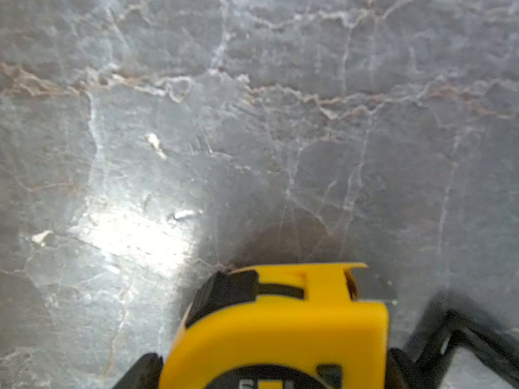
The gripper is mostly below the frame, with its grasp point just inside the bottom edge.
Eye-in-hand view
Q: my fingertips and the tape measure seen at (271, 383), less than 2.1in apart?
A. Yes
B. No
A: A.
